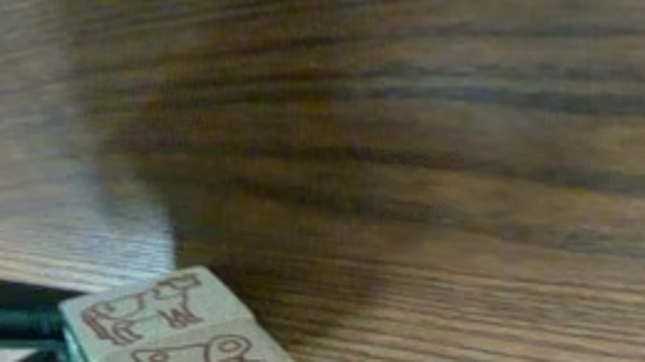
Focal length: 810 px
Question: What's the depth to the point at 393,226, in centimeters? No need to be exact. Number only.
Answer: 14

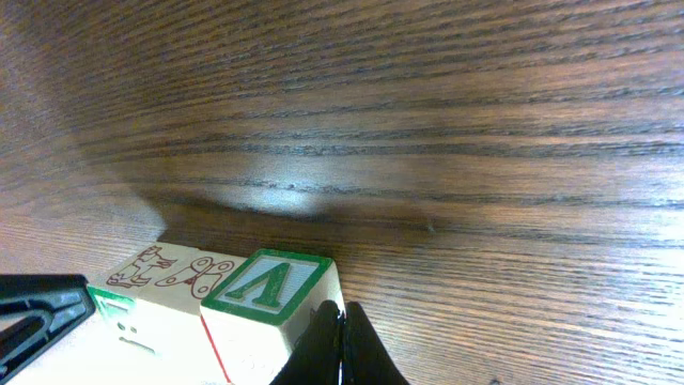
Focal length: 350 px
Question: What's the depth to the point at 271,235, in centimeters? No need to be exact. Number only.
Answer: 11

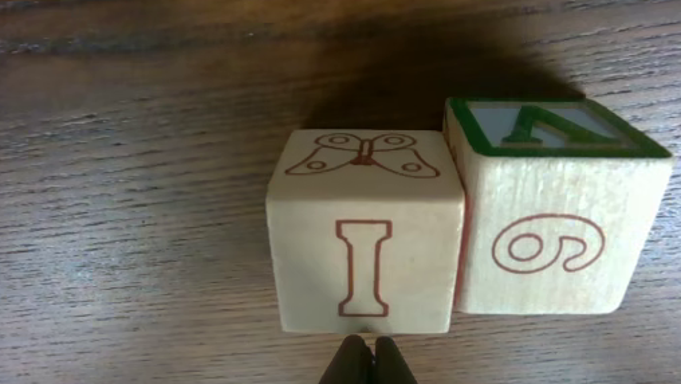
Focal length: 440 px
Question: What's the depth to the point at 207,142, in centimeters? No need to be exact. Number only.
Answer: 10

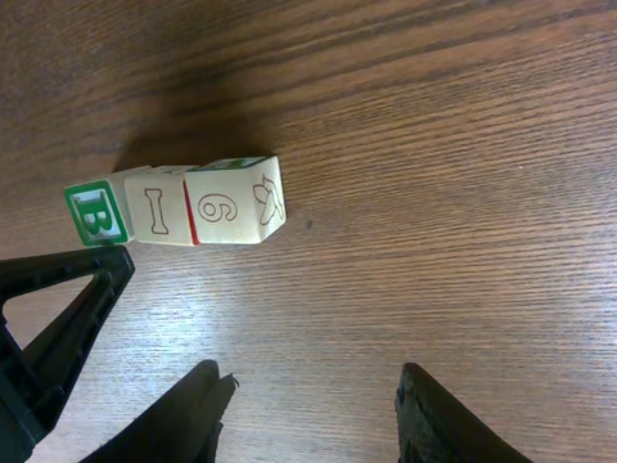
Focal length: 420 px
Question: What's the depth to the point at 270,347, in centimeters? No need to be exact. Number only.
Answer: 22

